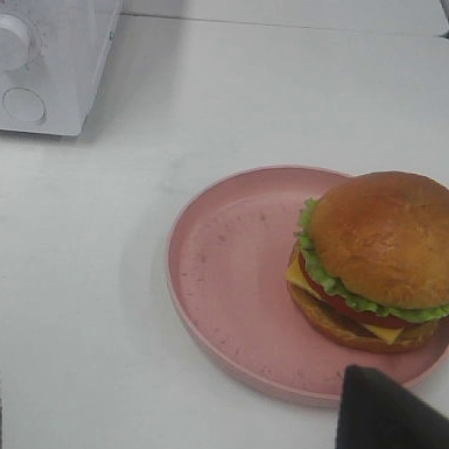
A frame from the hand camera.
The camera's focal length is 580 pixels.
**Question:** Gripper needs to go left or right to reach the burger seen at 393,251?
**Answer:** right

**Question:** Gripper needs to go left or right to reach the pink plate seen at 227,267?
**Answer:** right

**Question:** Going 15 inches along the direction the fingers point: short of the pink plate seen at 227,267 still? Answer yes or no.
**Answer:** no

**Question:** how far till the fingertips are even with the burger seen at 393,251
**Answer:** 207 millimeters

